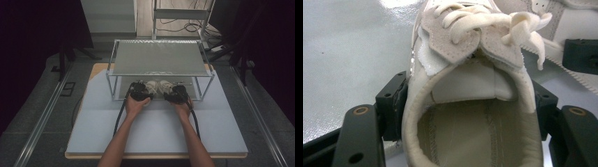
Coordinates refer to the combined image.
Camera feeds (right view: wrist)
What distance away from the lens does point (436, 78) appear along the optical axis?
0.062m

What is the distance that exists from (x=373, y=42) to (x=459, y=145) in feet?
0.423

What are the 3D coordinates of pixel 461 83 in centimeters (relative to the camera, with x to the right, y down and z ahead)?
(0.5, 0.0, 7.0)

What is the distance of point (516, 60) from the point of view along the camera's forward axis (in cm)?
6.1

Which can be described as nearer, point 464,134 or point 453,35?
point 453,35

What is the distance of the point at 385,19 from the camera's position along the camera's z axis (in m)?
0.165

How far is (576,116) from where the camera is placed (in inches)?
2.46

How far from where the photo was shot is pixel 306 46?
141 mm

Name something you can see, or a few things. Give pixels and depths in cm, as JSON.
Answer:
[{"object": "heel collar", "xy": [412, 120], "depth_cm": 6.7}]

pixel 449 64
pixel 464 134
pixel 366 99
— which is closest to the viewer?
pixel 449 64

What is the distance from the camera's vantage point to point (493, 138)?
0.091 meters

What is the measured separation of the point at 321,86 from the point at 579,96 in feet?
0.814

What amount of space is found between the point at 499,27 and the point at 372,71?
4.77 inches

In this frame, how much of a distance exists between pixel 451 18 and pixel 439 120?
6.3 cm

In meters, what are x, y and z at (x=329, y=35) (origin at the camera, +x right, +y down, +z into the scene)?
(-0.120, -0.048, 0.149)

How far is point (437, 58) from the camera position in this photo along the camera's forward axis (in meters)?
0.065

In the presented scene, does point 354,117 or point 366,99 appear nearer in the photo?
point 354,117

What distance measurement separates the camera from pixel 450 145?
9.8 centimetres
